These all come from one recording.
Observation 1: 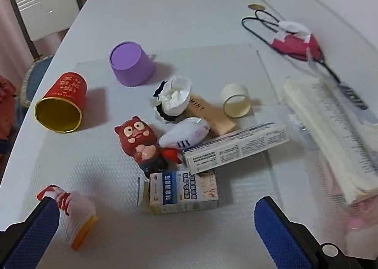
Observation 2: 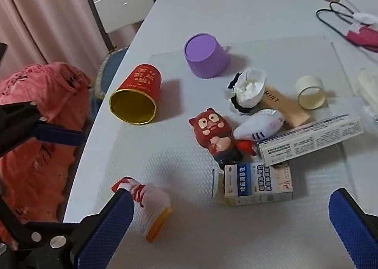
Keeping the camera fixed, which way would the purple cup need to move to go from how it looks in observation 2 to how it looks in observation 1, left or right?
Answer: left
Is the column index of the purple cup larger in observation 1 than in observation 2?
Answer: no
